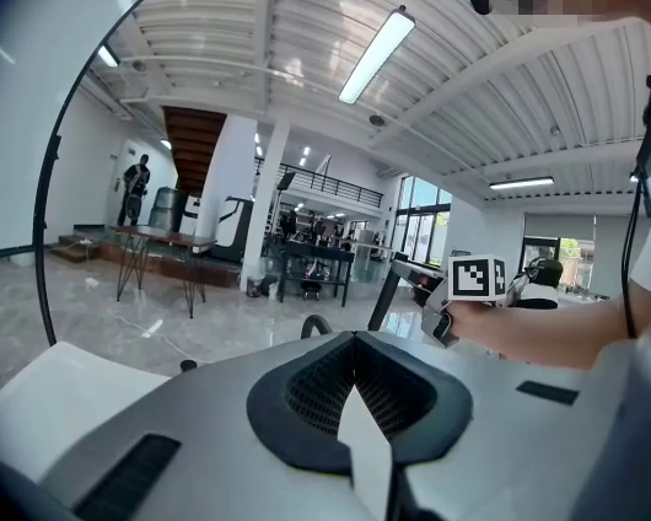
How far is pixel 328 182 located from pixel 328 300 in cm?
349.3

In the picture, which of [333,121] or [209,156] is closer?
[333,121]

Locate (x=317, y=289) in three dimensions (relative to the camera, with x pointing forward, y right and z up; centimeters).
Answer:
(291.7, -12.8, -45.3)

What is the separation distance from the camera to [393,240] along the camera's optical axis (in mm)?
4957

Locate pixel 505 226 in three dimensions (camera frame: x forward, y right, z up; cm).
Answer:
(329.8, 444.5, 75.4)

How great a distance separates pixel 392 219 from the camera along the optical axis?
16.147ft

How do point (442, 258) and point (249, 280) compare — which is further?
point (442, 258)

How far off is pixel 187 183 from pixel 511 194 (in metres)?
7.80

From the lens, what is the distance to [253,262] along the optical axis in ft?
8.94

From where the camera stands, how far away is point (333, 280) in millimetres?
2950

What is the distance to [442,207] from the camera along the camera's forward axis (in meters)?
4.21

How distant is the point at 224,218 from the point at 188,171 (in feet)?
6.94

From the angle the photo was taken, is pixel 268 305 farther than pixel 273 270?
No

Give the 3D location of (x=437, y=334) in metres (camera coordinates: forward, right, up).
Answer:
(0.272, 0.186, -0.131)

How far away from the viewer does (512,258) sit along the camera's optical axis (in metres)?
3.17

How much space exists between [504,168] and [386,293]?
3685mm

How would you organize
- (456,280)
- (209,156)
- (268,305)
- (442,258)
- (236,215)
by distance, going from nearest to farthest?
(456,280), (268,305), (236,215), (209,156), (442,258)

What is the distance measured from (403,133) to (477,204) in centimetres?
301.6

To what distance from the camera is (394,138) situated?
2.60 meters

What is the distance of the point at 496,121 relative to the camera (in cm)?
134.3

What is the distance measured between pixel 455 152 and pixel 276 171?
3029 millimetres

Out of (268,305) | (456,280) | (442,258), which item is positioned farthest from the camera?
(442,258)

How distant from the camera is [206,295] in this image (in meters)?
2.27
